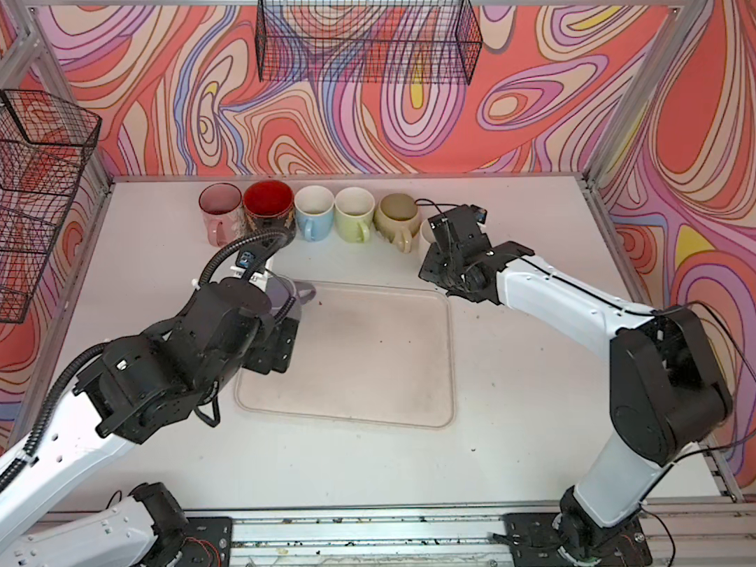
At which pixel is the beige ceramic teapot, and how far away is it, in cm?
(398, 220), 103.2 cm
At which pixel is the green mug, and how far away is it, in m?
(352, 206), 1.070 m
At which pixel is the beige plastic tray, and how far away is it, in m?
(382, 354), 0.953 m
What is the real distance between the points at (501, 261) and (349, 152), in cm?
62.9
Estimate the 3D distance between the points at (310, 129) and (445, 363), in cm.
58.5
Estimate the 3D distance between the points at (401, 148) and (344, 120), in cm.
16.2
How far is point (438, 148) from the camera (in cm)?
122.0
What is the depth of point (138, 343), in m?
0.47
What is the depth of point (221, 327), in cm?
46.7
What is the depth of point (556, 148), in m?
1.22
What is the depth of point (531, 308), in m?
0.62
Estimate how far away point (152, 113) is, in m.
1.12
